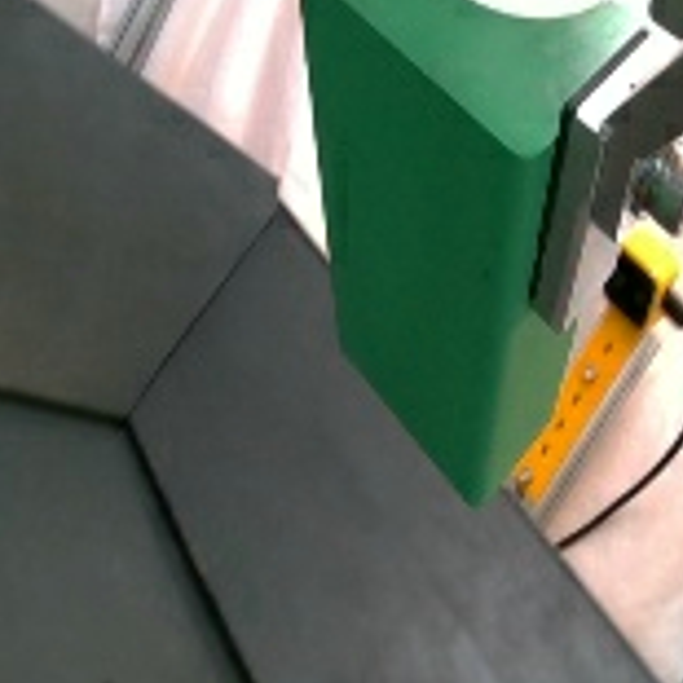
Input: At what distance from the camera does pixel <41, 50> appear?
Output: About 49.4 cm
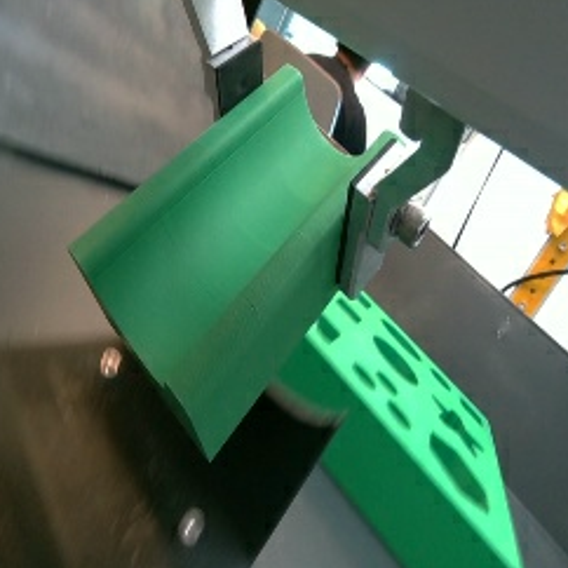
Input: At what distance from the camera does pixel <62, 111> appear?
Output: About 31.3 cm
